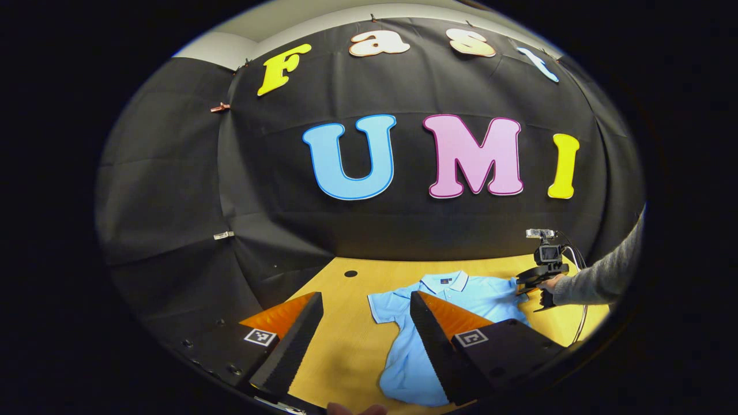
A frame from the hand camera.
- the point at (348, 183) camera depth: 0.64 metres
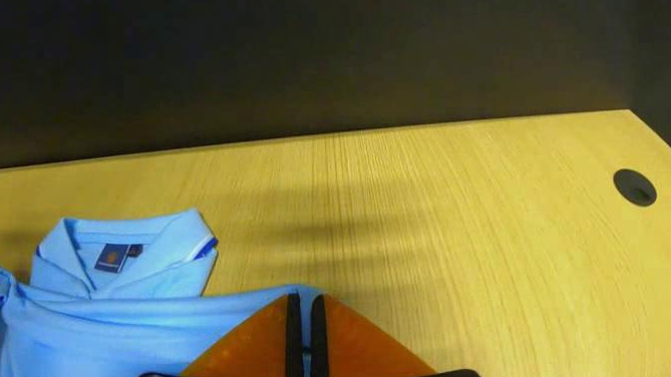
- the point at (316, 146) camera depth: 0.29 metres
